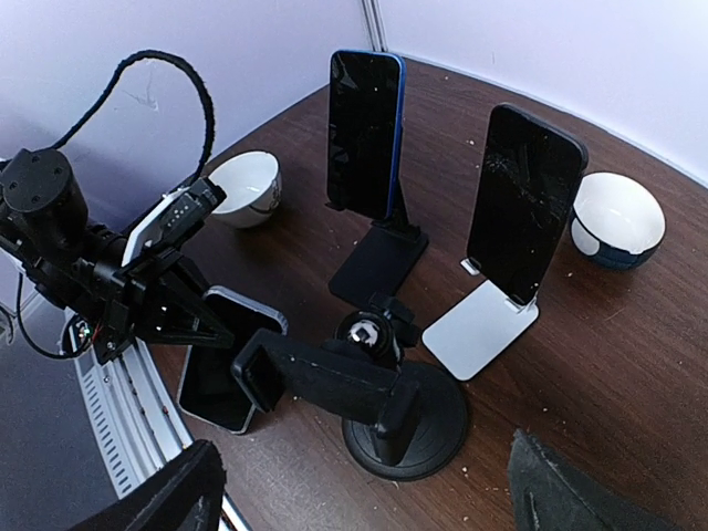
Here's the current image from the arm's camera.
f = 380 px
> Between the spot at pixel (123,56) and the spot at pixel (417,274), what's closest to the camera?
spot at pixel (417,274)
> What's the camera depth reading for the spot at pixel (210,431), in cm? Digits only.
34.5
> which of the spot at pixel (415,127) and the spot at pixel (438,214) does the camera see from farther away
spot at pixel (415,127)
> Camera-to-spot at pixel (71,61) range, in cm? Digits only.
41.5
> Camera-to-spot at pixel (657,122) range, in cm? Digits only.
41.8
